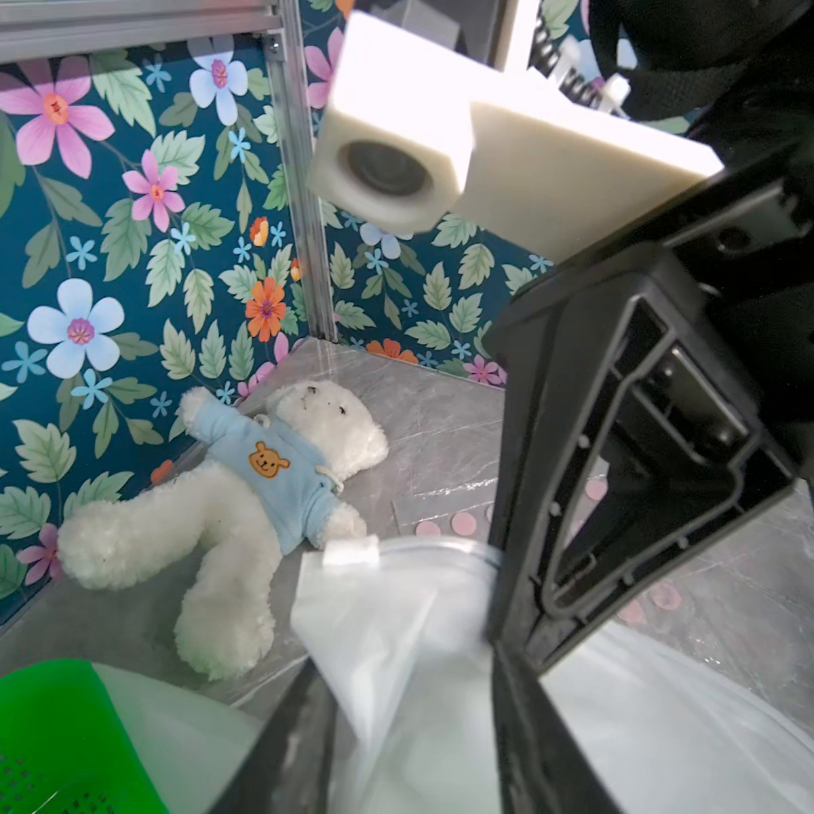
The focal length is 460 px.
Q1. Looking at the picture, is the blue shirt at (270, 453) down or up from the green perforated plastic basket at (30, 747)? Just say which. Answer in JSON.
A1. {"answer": "up"}

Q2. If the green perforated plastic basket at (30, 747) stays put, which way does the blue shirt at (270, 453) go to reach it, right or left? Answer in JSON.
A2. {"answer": "left"}

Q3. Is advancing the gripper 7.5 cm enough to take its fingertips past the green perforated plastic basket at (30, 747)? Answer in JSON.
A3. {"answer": false}

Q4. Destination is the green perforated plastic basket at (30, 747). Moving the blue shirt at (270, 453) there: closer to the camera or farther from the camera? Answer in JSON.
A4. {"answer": "closer"}

